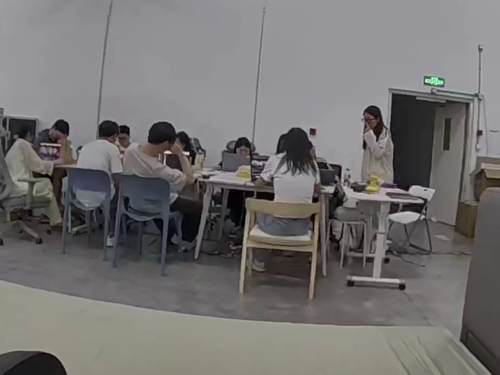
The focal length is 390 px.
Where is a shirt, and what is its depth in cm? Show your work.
Location: (136, 163)
Opposite edges: (124, 153), (181, 190)
Size in pixels = sqrt((181 - 124)**2 + (190 - 153)**2) = 68 px
True size ~ 53.9 cm
Distance from the camera = focal length * true size / size in pixels = 390 * 53.9 / 68 = 309.1 cm
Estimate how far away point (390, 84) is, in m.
5.966
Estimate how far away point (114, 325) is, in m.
1.110
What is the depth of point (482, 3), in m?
5.911
